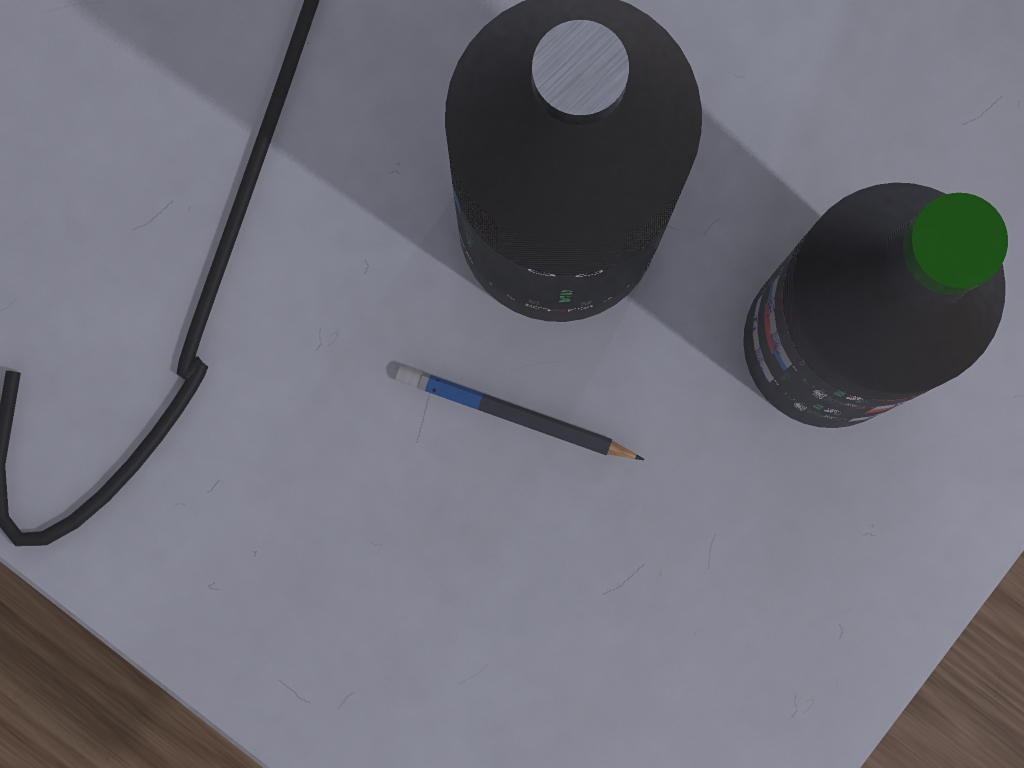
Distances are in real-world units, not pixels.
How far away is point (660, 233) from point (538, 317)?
14.2cm

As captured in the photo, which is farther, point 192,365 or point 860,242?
point 192,365

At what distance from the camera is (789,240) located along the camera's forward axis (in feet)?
3.46

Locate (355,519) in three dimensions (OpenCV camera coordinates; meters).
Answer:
(-0.068, 0.059, 1.043)

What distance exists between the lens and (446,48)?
1.06m

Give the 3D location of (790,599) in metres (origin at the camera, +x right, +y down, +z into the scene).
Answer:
(0.120, 0.093, 1.040)

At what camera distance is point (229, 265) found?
1.05m

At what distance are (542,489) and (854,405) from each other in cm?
17.0

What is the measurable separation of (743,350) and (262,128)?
0.23 metres

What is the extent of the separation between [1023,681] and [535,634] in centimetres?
69.1

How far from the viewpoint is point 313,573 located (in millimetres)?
1041

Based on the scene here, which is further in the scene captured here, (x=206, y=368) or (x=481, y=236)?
(x=206, y=368)

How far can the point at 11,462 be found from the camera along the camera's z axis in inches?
41.12

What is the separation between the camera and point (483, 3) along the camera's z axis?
1.06 m

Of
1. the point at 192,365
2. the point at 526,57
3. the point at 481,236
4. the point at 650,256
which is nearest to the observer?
the point at 526,57

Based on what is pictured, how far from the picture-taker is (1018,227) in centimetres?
105.5

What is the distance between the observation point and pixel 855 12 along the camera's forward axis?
1063 mm
